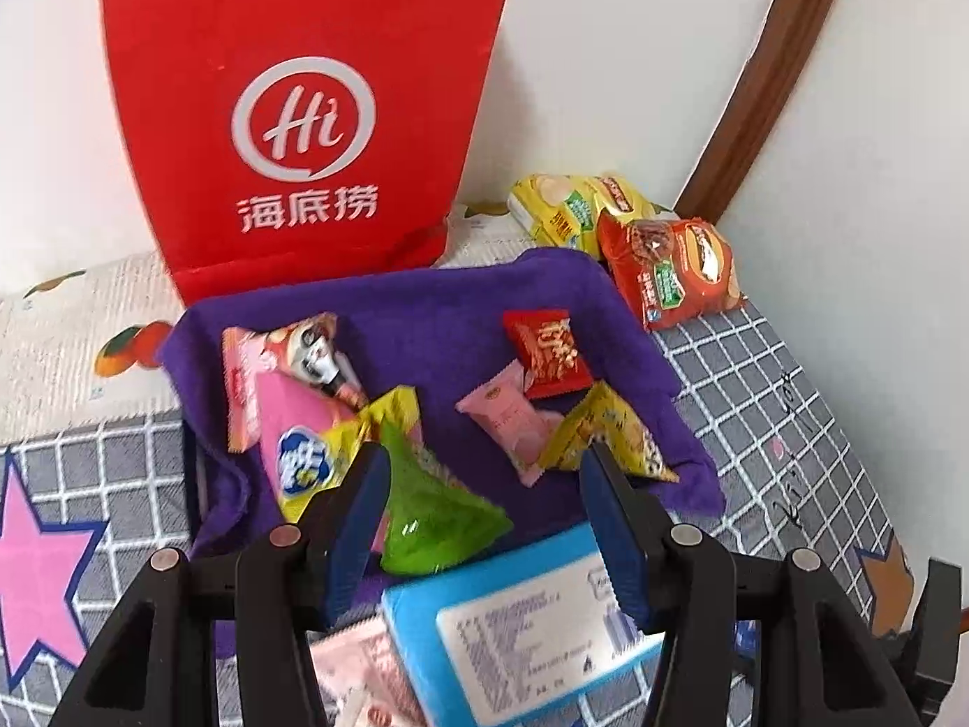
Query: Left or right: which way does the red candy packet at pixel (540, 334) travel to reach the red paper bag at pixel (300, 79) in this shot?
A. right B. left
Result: B. left
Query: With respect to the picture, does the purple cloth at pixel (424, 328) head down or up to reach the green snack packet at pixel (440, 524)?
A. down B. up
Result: A. down
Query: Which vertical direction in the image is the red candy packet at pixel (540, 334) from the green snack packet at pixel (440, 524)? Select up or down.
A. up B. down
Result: A. up
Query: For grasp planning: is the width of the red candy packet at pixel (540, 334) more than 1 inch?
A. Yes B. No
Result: A. Yes
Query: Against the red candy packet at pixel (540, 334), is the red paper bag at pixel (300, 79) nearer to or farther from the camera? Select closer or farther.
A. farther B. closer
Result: B. closer
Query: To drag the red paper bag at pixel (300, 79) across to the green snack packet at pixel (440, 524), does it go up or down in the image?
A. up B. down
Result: B. down
